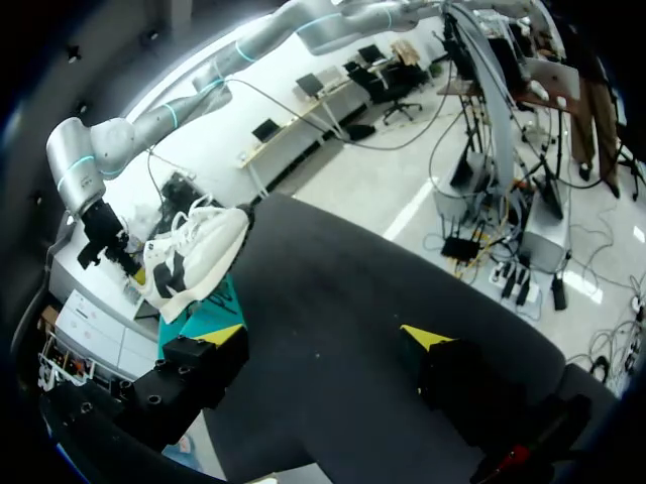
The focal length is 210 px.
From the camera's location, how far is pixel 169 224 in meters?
2.28

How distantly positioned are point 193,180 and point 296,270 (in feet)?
9.19

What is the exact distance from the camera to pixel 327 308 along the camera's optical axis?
427 mm

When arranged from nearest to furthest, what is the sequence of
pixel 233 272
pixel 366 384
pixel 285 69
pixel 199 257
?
pixel 199 257, pixel 366 384, pixel 233 272, pixel 285 69

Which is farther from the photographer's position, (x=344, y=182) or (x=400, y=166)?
(x=344, y=182)

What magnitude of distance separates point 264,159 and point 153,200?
1.81 m

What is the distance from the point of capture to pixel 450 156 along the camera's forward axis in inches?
60.49

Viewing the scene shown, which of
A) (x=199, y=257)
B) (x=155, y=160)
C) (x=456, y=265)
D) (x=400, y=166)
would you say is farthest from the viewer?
(x=155, y=160)

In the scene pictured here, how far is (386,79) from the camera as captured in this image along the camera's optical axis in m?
2.43

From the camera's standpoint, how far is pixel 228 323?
1.546 feet

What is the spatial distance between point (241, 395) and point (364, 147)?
108.60 inches

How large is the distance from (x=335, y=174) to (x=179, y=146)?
2.20m

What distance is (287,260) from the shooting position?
60.5 centimetres

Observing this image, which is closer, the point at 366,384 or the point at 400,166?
the point at 366,384

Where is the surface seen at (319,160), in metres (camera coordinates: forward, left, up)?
(3.017, 0.062, 1.300)

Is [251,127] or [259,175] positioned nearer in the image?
[251,127]

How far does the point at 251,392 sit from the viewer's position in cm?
38.7

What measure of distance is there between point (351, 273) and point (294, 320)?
16.5 cm

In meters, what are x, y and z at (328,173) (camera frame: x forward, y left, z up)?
(2.586, -0.062, 0.929)

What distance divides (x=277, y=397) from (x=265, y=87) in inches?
139.56

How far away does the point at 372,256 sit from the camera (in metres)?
0.44

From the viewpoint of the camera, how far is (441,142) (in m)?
1.72

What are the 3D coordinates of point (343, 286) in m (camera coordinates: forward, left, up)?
(0.436, -0.042, -0.082)
